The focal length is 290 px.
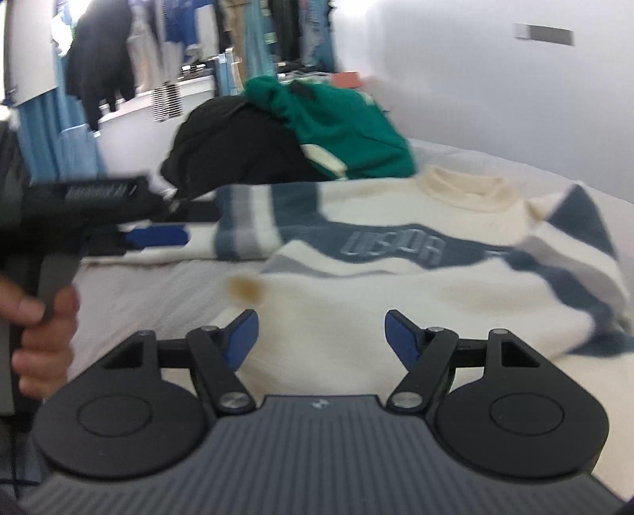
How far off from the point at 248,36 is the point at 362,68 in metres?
0.994

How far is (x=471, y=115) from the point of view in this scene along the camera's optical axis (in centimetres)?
145.0

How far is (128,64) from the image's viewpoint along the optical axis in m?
1.018

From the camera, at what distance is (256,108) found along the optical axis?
535 millimetres

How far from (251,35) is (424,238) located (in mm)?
1556

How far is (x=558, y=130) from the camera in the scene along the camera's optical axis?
1.057 m

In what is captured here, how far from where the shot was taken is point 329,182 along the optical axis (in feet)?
1.697

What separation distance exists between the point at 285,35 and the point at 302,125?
1.468m

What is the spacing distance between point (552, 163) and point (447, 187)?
1.271m

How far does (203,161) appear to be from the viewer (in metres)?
0.510

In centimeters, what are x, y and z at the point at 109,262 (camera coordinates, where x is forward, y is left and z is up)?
(47.9, 43.5, -2.9)

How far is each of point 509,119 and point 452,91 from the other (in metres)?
0.404

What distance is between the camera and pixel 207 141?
1.687 feet

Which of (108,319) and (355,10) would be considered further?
(355,10)

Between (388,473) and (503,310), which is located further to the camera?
(503,310)

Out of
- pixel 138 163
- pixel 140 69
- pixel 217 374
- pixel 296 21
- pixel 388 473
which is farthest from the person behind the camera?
pixel 138 163

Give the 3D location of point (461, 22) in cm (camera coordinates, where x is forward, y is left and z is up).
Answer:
(117.2, -80.5, 131.7)

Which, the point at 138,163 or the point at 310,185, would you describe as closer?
the point at 310,185

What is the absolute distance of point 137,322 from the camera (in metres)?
0.341

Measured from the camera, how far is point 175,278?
421mm

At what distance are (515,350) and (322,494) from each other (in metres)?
0.071

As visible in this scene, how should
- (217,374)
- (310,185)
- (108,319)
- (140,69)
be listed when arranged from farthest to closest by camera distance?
(140,69), (310,185), (108,319), (217,374)

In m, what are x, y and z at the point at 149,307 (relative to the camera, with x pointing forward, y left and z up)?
(0.367, 0.255, -0.086)
